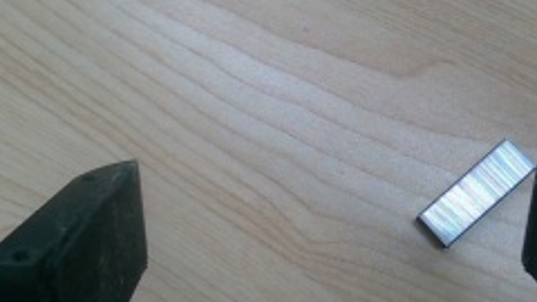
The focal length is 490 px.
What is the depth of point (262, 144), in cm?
16.5
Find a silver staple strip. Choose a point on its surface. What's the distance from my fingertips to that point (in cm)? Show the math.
Where the fingertips would meet: at (335, 191), depth ≈ 11.2 cm
Silver staple strip: at (506, 166), depth ≈ 14.5 cm
Ahead = object depth − fingertip depth = 14.5 − 11.2 = 3.3 cm
Right of the fingertips ≈ 5.4 cm
Down from the fingertips ≈ -0.5 cm
Distance = √(ahead² + right² + down²) = √(3.3² + 5.4² + (-0.5)²) = 6.3 cm
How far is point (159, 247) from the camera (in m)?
0.162
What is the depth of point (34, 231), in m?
0.070
